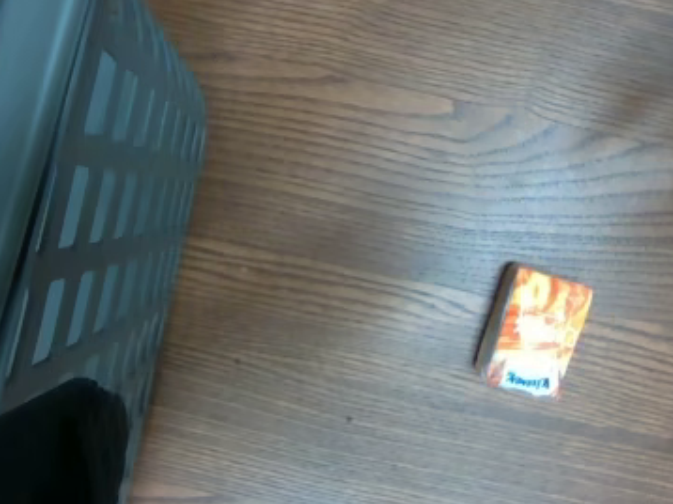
is it lined up with the grey plastic basket at pixel column 4, row 104 within 1.6 inches or not
[a] Yes [b] No
b
Give me the range from the camera to the grey plastic basket at pixel column 4, row 104. [inches] No need to be exact.
5 inches
In 3D, how far are the fingertips from the orange packet at pixel column 540, row 309?
[a] 12 inches [b] 7 inches [c] 20 inches [d] 34 inches
a
